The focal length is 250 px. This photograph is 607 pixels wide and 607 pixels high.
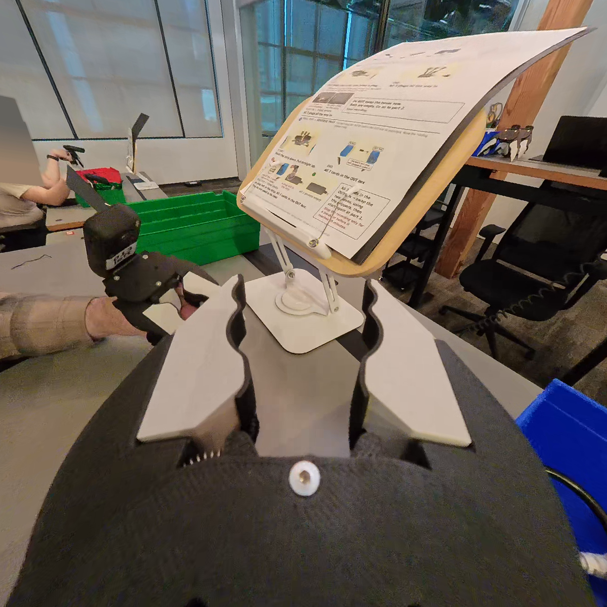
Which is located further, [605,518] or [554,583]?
[605,518]

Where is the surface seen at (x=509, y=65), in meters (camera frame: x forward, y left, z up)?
(0.282, -0.228, 0.264)

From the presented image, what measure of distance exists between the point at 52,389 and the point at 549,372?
8.077ft

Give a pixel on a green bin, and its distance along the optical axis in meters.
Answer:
(193, 226), 0.522 meters

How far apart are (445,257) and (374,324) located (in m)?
2.881

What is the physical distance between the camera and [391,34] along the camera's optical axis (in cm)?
321.5

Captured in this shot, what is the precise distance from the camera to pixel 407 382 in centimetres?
7.4

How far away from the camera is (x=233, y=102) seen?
4574 mm

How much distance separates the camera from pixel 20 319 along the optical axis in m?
0.316

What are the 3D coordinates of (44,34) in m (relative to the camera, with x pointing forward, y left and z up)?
(3.142, 3.197, 3.322)

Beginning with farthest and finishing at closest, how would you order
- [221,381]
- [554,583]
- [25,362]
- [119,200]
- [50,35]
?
[50,35] > [119,200] > [25,362] > [221,381] > [554,583]

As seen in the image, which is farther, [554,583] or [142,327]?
[142,327]

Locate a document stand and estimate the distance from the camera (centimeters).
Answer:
(305, 315), 46.5 centimeters

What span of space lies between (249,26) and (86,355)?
5.825 meters

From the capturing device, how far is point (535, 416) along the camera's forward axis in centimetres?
27.2

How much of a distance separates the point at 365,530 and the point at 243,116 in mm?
5735

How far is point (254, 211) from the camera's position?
15.35 inches

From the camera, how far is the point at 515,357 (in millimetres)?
1818

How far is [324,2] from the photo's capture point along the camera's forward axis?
432.3cm
